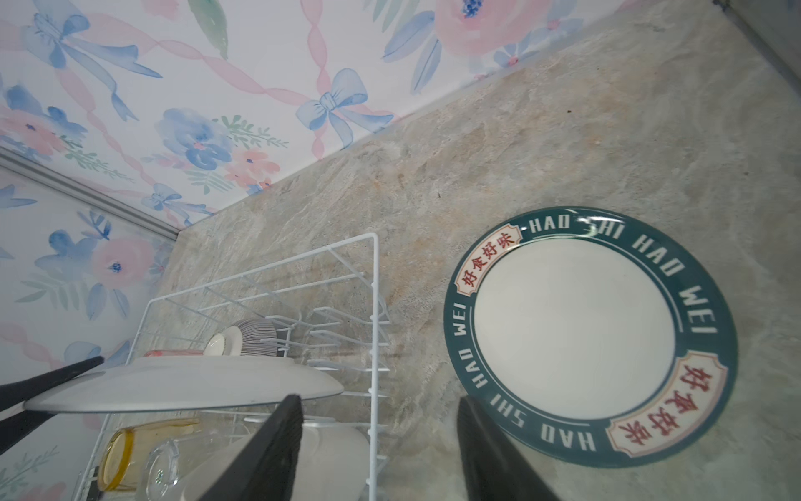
In which direction, left or right, would the striped bowl @ column 258, row 336 travel across the frame if it were brought toward the middle?

right

Splitting the photo down the middle, which half would be wrong to throw away if the striped bowl @ column 258, row 336 is needed, right or left?

left

